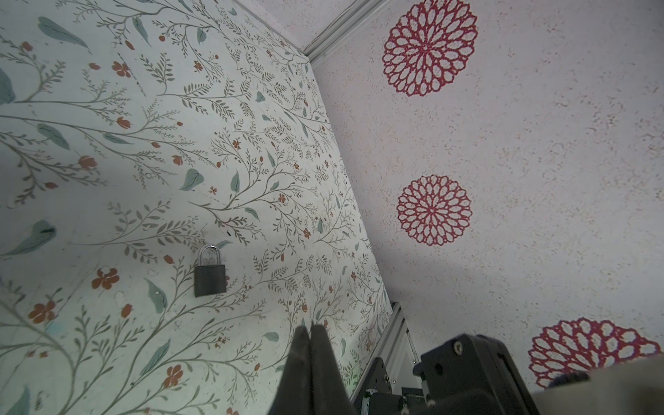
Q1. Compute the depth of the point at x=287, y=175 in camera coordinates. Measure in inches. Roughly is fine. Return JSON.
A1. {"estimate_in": 17}

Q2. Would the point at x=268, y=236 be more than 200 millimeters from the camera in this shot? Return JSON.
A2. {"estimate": true}

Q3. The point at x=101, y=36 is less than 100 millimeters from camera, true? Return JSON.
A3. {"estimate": false}

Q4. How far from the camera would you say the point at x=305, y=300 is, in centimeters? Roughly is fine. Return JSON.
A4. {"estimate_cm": 36}

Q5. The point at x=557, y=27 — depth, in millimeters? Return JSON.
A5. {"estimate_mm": 434}

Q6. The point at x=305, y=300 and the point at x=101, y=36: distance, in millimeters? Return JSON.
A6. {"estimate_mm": 387}

